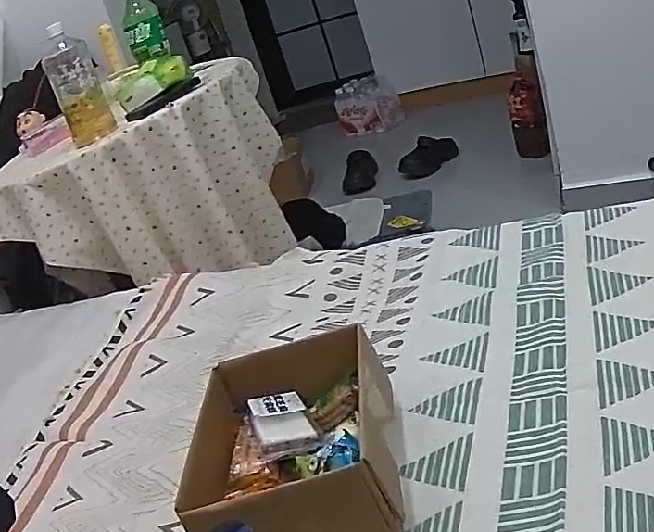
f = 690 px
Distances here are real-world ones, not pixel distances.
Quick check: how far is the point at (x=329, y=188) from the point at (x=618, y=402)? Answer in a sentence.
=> In the real scene, the point at (x=329, y=188) and the point at (x=618, y=402) are separated by 2047 mm, point to point.
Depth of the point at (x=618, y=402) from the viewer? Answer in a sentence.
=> The z-distance from the camera to the point at (x=618, y=402) is 553 mm.
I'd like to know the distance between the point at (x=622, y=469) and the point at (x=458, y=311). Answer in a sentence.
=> The point at (x=622, y=469) and the point at (x=458, y=311) are 324 mm apart.
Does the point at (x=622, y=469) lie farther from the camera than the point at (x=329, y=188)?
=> No
